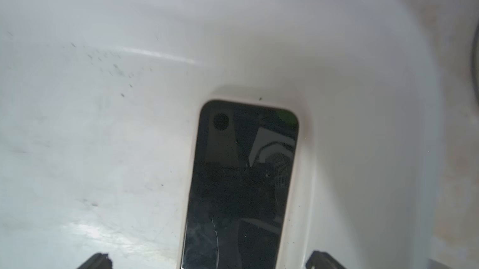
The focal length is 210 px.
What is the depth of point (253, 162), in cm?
15.9
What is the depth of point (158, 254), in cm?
17.1
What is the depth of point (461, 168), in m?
0.154
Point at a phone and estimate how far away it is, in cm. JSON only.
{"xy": [238, 206], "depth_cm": 16.3}
